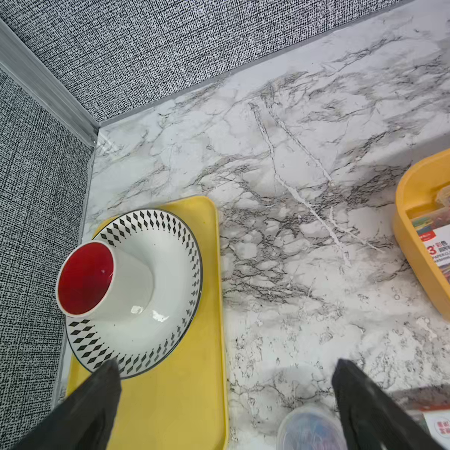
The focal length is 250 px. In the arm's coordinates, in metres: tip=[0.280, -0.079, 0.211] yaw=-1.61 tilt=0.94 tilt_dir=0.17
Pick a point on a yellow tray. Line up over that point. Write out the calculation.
Yellow tray: at (173, 400)
Spot straight below the gripper: (275, 361)
Gap right in the picture ≈ -0.118 m
Gap up in the picture ≈ -0.038 m
Picture right, in the arm's axes = (cos(yaw), sin(yaw)) = (cos(-1.61), sin(-1.61)) = (-0.039, -0.999)
Picture up, in the arm's axes = (-sin(yaw), cos(yaw)) = (0.999, -0.039)
Move = gap right · picture right + gap up · picture up = -0.118 · (-0.039, -0.999) + (-0.038) · (0.999, -0.039) = (-0.033, 0.119) m
Goal = tip + move = (0.280, -0.079) + (-0.033, 0.119) = (0.247, 0.040) m
Distance to move = √((-0.033)² + 0.119²) = 0.123 m
Lined up before moving (within 0.02 m)? 0.123 ≥ 0.02, so no
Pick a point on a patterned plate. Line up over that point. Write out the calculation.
Patterned plate: at (150, 233)
Spot straight below the gripper: (275, 361)
Gap right in the picture ≈ -0.159 m
Gap up in the picture ≈ 0.155 m
Picture right, in the arm's axes = (cos(yaw), sin(yaw)) = (cos(-1.61), sin(-1.61)) = (-0.039, -0.999)
Picture up, in the arm's axes = (-sin(yaw), cos(yaw)) = (0.999, -0.039)
Move = gap right · picture right + gap up · picture up = -0.159 · (-0.039, -0.999) + 0.155 · (0.999, -0.039) = (0.161, 0.153) m
Goal = tip + move = (0.280, -0.079) + (0.161, 0.153) = (0.441, 0.074) m
Distance to move = √(0.161² + 0.153²) = 0.222 m
Lined up before moving (within 0.02 m)? 0.222 ≥ 0.02, so no
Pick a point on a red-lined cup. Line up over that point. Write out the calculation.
Red-lined cup: at (115, 280)
Spot straight below the gripper: (275, 361)
Gap right in the picture ≈ -0.154 m
Gap up in the picture ≈ 0.075 m
Picture right, in the arm's axes = (cos(yaw), sin(yaw)) = (cos(-1.61), sin(-1.61)) = (-0.039, -0.999)
Picture up, in the arm's axes = (-sin(yaw), cos(yaw)) = (0.999, -0.039)
Move = gap right · picture right + gap up · picture up = -0.154 · (-0.039, -0.999) + 0.075 · (0.999, -0.039) = (0.081, 0.151) m
Goal = tip + move = (0.280, -0.079) + (0.081, 0.151) = (0.361, 0.072) m
Distance to move = √(0.081² + 0.151²) = 0.171 m
Lined up before moving (within 0.02 m)? 0.171 ≥ 0.02, so no
